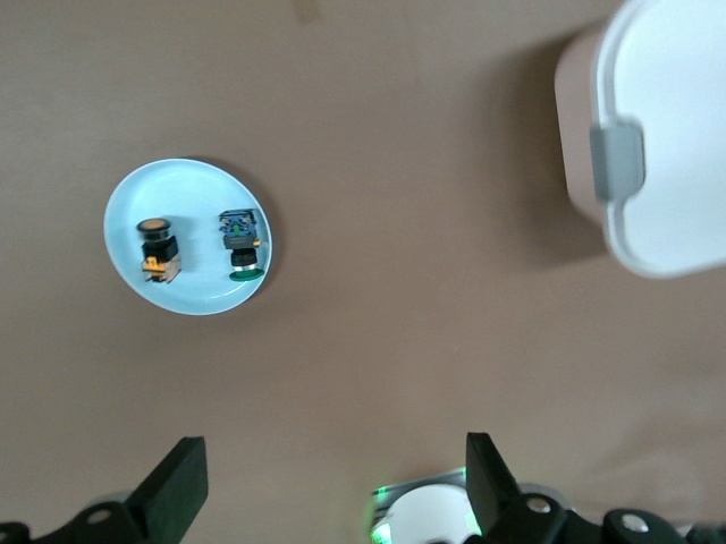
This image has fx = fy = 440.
Before grasping, in my camera's picture, do I need to go up or down to point straight at the blue plate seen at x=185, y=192?
=> Up
Would moving the gripper 59 centimetres in its pointing direction leave it still before the blue plate?
=> No
Which way is the blue plate from the gripper, left or right?
=> Left
